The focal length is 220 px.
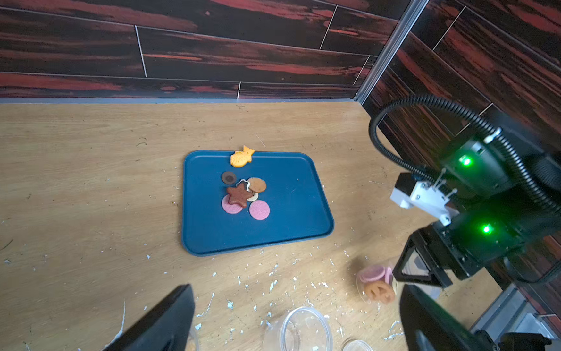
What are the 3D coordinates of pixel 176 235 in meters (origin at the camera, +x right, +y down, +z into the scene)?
(-0.180, 0.099, 0.390)

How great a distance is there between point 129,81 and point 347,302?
64.8cm

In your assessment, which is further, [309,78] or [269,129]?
[309,78]

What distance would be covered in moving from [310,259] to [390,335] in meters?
0.192

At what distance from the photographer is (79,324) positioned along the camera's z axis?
29.9 centimetres

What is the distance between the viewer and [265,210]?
1.508 feet

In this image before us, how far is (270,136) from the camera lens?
59.3cm

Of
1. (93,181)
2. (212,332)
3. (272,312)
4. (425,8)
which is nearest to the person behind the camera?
(212,332)

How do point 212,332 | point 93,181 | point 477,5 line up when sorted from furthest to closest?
point 477,5, point 93,181, point 212,332

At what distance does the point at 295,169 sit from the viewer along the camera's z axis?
1.797ft

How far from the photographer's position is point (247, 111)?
0.621 metres

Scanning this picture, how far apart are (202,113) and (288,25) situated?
30.5 centimetres

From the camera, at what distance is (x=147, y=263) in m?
0.356

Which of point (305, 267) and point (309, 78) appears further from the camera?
point (309, 78)

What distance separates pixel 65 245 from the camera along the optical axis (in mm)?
342

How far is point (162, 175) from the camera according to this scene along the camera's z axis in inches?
17.54

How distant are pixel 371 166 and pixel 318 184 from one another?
0.218m

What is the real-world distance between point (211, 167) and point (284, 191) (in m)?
0.169

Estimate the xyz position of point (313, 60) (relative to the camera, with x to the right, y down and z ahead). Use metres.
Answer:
(0.106, -0.334, 0.661)

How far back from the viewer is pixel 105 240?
1.176ft

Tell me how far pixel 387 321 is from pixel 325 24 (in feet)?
2.236

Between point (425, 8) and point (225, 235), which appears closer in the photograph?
point (225, 235)

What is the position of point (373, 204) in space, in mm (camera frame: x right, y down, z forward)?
(248, 73, 561)
